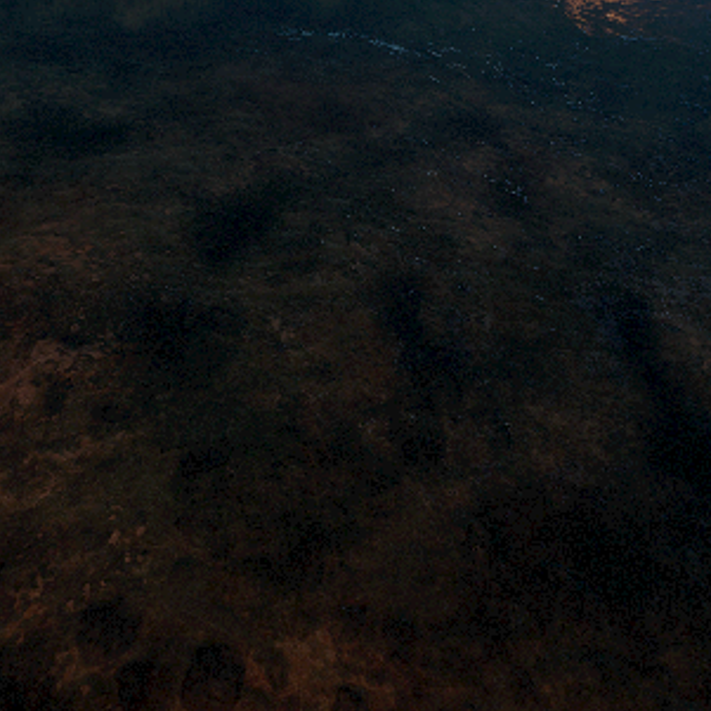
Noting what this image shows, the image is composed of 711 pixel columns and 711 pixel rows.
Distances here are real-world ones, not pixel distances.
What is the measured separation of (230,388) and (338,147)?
3.12m

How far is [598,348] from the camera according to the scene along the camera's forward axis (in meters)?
4.71

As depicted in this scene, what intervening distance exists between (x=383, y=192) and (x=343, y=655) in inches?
143

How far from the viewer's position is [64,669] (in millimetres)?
2823

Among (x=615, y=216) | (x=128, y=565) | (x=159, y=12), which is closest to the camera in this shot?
(x=128, y=565)

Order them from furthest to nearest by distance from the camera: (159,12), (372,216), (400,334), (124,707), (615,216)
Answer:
1. (159,12)
2. (615,216)
3. (372,216)
4. (400,334)
5. (124,707)

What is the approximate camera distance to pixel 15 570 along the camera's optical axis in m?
3.06

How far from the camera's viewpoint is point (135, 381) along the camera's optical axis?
3.76m

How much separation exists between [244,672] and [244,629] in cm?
14

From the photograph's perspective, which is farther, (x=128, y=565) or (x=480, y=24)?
(x=480, y=24)

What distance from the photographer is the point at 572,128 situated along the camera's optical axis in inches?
287

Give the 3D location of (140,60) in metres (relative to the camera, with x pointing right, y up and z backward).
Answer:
(-2.15, 2.96, -7.12)

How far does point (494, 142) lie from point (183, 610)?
17.0ft

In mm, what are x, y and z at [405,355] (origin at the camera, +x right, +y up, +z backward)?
(277, 35, -4287)

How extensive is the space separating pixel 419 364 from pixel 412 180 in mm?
2250

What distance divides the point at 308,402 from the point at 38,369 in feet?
4.32

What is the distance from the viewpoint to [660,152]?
717 centimetres

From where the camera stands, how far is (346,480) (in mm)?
3505

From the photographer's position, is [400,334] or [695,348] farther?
[695,348]

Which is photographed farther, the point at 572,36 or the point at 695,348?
the point at 572,36

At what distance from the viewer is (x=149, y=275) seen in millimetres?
4464

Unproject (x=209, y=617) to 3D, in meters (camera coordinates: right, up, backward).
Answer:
(-0.54, -0.92, -2.98)

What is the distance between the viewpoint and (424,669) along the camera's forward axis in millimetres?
3036
